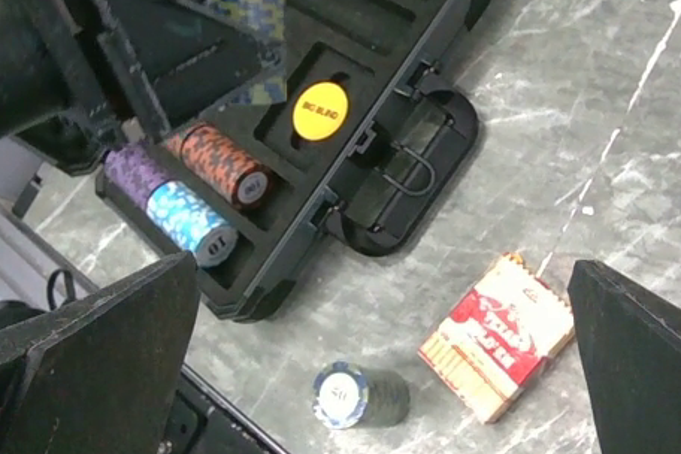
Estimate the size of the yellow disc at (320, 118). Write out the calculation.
Physical span ≈ 4.7 cm
Opposite edges: (320, 82), (320, 139)
Span in pixels = 139 − 82 = 57 px
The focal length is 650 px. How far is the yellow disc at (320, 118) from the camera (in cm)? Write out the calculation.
Distance from the camera = focal length × physical span / span in pixels = 650 × 4.7 / 57 = 53.6 cm
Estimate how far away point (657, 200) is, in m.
0.423
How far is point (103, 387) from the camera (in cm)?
10.5
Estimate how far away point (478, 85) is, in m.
0.501
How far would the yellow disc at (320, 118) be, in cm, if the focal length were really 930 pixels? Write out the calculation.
Distance from the camera = focal length × physical span / span in pixels = 930 × 4.7 / 57 = 76.7 cm
